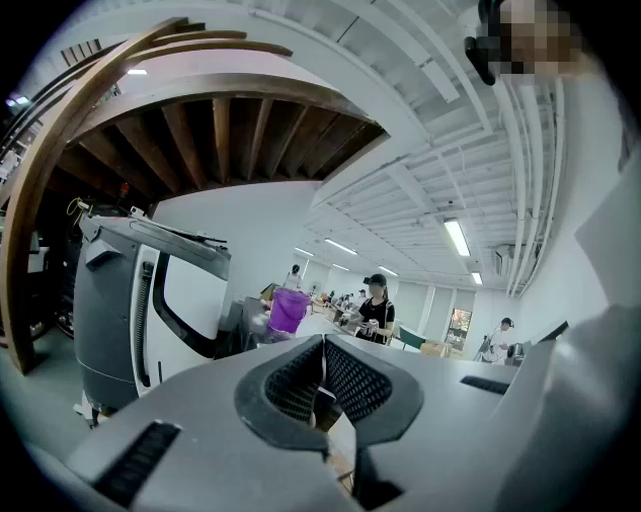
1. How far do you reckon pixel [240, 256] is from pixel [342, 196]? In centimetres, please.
~195.7 cm
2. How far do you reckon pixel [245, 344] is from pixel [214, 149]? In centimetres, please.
~138.7 cm
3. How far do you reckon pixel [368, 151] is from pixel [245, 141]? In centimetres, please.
~112.7 cm
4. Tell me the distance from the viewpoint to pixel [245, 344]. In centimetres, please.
46.3 cm, roughly.
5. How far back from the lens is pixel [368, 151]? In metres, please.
Maybe 1.318 m.
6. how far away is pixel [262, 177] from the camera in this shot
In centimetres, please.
About 174.8 cm.
